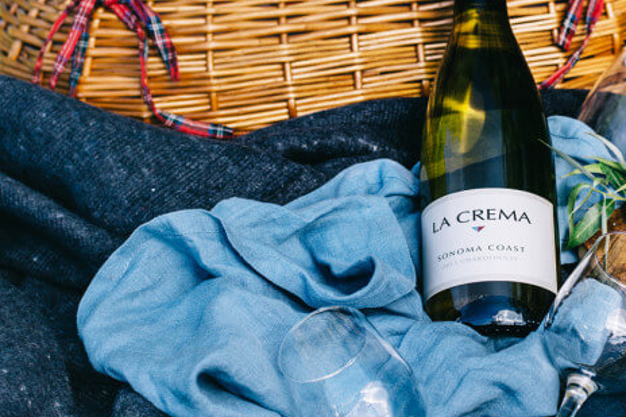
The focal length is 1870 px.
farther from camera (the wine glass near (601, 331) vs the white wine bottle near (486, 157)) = The white wine bottle
